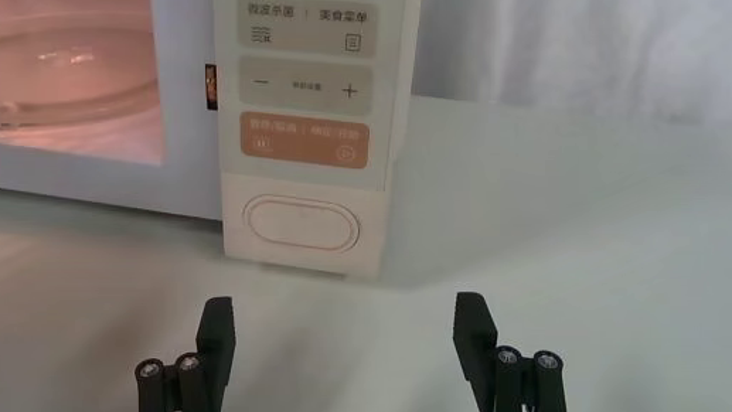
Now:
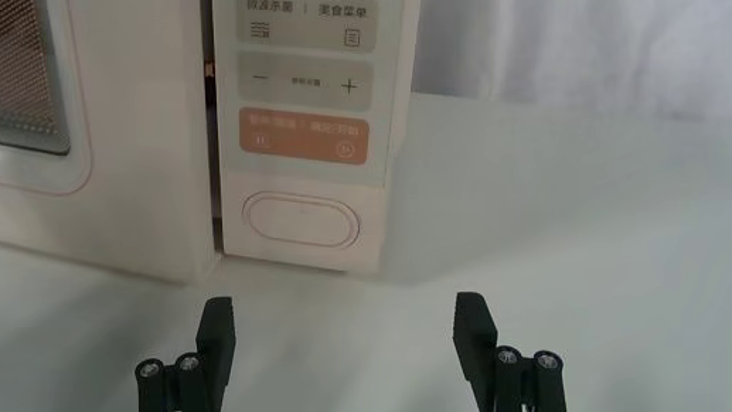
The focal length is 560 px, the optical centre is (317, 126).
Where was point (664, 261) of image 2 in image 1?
[663, 264]
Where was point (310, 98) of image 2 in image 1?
[311, 102]
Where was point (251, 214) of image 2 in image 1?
[252, 217]
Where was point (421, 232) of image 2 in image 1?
[420, 235]
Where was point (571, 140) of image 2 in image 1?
[570, 143]
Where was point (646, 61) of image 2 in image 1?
[645, 64]
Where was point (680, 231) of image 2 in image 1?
[678, 234]
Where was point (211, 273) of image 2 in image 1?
[212, 276]
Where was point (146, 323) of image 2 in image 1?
[147, 325]
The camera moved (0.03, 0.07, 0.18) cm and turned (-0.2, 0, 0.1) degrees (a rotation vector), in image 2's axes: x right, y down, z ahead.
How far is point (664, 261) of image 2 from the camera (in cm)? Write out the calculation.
In image 1: (663, 264)
Lens distortion: small
Corrected for the turn = (663, 264) rotated by (0.2, 0, -0.1) degrees = (663, 261)
Parallax in x = 663 − 664 = -1 px, too small to triangulate
Depth ≈ 32.3 cm
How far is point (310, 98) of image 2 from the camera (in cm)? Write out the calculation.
In image 1: (311, 102)
Lens distortion: small
Corrected for the turn = (311, 102) rotated by (0.2, 0, -0.1) degrees = (311, 100)
Parallax in y = 100 − 98 = 2 px, too small to triangulate
Depth ≈ 24.3 cm
